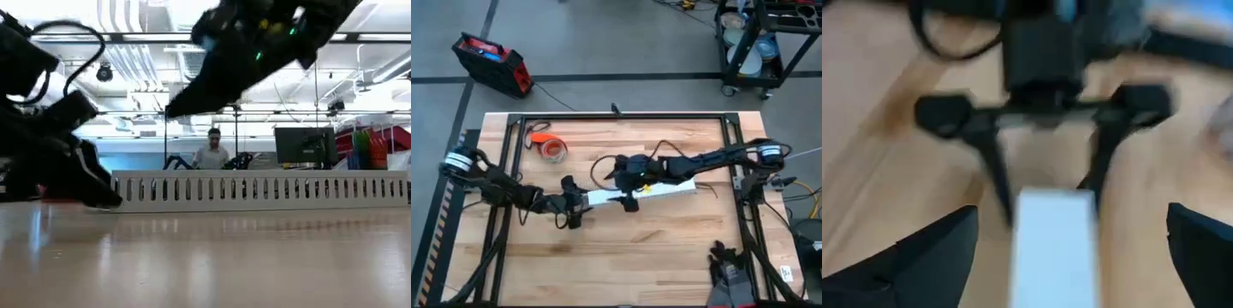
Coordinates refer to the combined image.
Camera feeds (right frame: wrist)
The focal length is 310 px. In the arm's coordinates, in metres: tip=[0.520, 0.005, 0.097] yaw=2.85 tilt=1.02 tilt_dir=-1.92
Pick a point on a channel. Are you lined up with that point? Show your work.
Channel: at (1053, 254)
Going straight down, the gripper lands at: (1057, 291)
Gap right in the picture ≈ -0.003 m
Gap up in the picture ≈ 0.021 m
Picture right, in the arm's axes = (cos(yaw), sin(yaw)) = (cos(2.85), sin(2.85)) = (-0.958, 0.287)
Picture up, in the arm's axes = (-sin(yaw), cos(yaw)) = (-0.287, -0.958)
Move = gap right × picture right + gap up × picture up = -0.003 × (-0.958, 0.287) + 0.021 × (-0.287, -0.958) = (-0.003, -0.021) m
Target = tip + move = (0.520, 0.005) + (-0.003, -0.021) = (0.517, -0.016) m
Length of the move = √((-0.003)² + (-0.021)²) = 0.021 m
Lined up (within 0.02 m)? 0.021 ≥ 0.02, so no
